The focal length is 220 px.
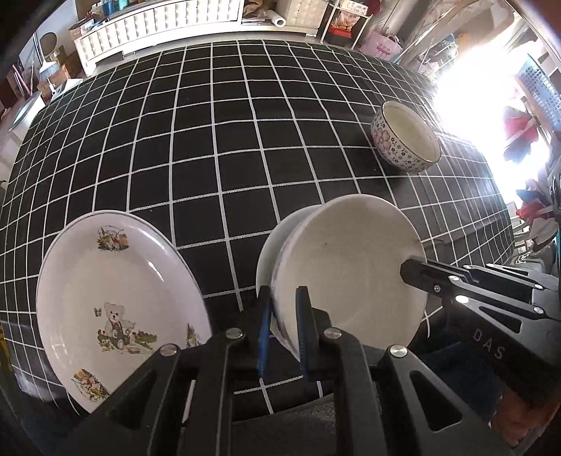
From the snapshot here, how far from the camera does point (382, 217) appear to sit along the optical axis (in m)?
0.129

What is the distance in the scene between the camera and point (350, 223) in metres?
0.138

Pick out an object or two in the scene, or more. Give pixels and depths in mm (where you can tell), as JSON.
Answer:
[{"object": "white tufted cabinet", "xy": [157, 21]}, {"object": "white plate", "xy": [119, 301], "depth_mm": 128}, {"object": "counter", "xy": [217, 147], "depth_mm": 204}, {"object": "white bowl", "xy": [350, 266], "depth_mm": 151}]

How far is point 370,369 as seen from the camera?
0.061 m

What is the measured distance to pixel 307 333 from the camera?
0.077m

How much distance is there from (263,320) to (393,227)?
0.104m

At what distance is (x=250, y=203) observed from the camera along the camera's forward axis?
0.195m

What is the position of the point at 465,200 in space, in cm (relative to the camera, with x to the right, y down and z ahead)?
(32.6, -6.3, 27.9)

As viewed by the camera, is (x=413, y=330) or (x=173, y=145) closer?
(x=413, y=330)

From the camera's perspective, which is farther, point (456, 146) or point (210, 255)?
point (456, 146)

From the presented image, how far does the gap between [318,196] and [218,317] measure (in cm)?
14.8

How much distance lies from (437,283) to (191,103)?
30.7 cm

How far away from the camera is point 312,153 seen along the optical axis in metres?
0.225

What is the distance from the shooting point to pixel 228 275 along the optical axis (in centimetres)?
17.4

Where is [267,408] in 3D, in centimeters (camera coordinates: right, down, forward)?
(-1.5, 15.4, 14.5)

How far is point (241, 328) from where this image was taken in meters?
0.079

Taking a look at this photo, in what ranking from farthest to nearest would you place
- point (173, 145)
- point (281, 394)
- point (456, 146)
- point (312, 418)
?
point (456, 146), point (312, 418), point (173, 145), point (281, 394)

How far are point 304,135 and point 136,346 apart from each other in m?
0.269
